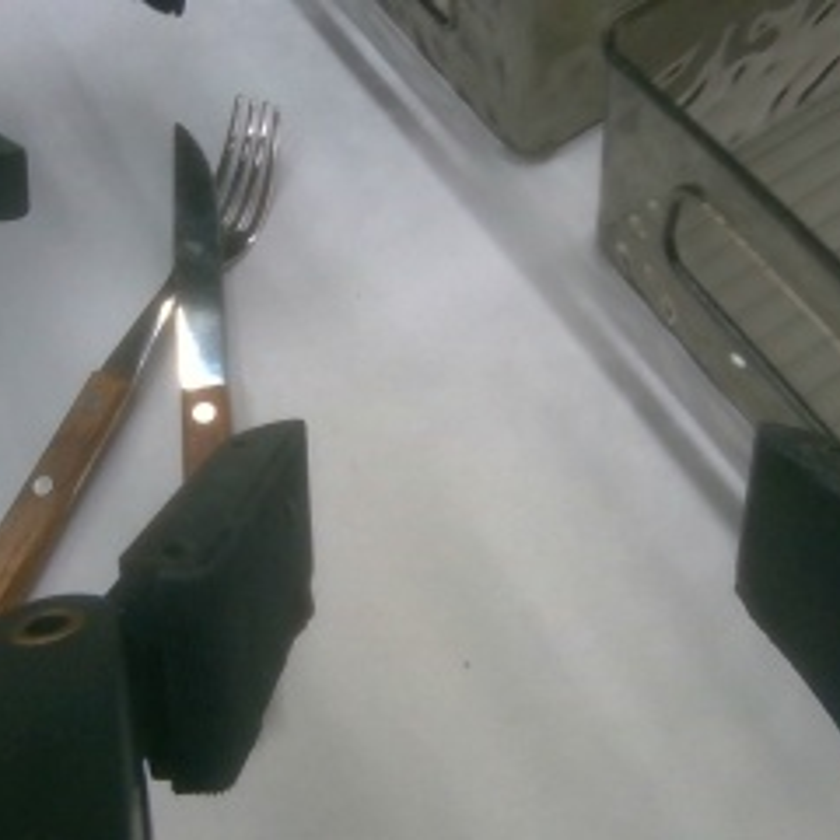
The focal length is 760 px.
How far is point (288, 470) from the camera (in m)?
0.09
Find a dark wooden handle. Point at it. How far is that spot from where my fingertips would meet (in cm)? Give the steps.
Where the fingertips would meet: pixel (517, 464), depth ~ 11.2 cm
Dark wooden handle: pixel (12, 558), depth ~ 20.9 cm
Ahead = object depth - fingertip depth = 20.9 - 11.2 = 9.7 cm
Right of the fingertips ~ -13.2 cm
Down from the fingertips ~ 3.2 cm
Total distance = sqrt(ahead**2 + right**2 + down**2) = sqrt(9.7**2 + (-13.2)**2 + 3.2**2) = 16.7 cm
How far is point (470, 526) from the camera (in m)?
0.21
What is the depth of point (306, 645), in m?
0.20
